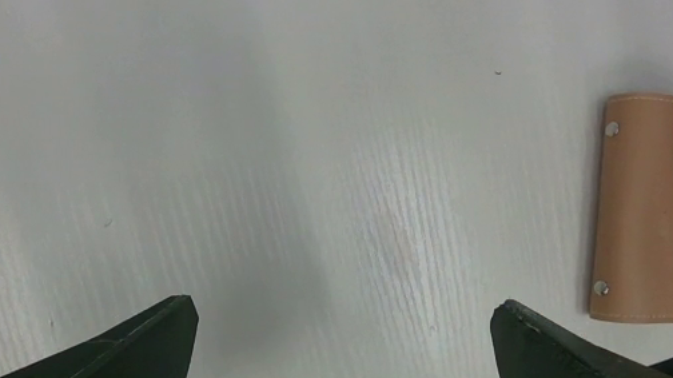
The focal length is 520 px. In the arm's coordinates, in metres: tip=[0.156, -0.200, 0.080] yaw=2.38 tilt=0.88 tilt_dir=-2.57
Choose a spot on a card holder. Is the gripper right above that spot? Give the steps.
Card holder: pixel (670, 209)
Where the gripper would land: (295, 290)
Gap right in the image ~ 0.171 m
Gap up in the image ~ 0.034 m
Image right, in the arm's axes = (cos(yaw), sin(yaw)) = (cos(2.38), sin(2.38)) = (-0.724, 0.690)
Image up, in the arm's axes = (-sin(yaw), cos(yaw)) = (-0.690, -0.724)
Move = gap right * image right + gap up * image up = 0.171 * (-0.724, 0.690) + 0.034 * (-0.690, -0.724) = (-0.147, 0.093) m
Target = tip + move = (0.156, -0.200) + (-0.147, 0.093) = (0.009, -0.107) m
Length of the move = sqrt((-0.147)**2 + 0.093**2) = 0.174 m
Lined up (within 0.02 m)? 0.174 >= 0.02, so no
